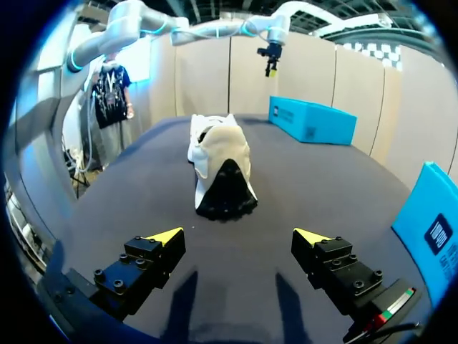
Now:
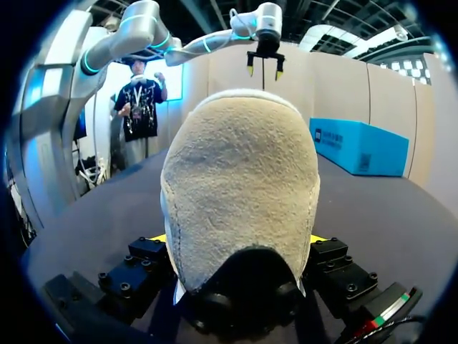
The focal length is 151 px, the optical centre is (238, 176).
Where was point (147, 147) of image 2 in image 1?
[121, 131]
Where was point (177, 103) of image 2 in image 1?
[146, 84]
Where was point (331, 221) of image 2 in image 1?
[275, 168]
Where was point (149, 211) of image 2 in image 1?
[163, 174]
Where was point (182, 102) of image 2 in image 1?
[150, 83]
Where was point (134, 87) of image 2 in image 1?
[107, 73]
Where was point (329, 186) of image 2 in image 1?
[278, 150]
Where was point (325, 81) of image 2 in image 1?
[290, 58]
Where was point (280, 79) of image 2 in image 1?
[247, 56]
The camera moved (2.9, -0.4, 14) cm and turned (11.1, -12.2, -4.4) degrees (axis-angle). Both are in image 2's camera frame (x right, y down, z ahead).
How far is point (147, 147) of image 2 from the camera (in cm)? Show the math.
In image 1: (121, 131)
Lens distortion: too large to triangulate
Estimated depth ≈ 129.6 cm
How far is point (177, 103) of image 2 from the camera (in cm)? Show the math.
In image 1: (146, 84)
Lens distortion: too large to triangulate
Estimated depth ≈ 177.0 cm
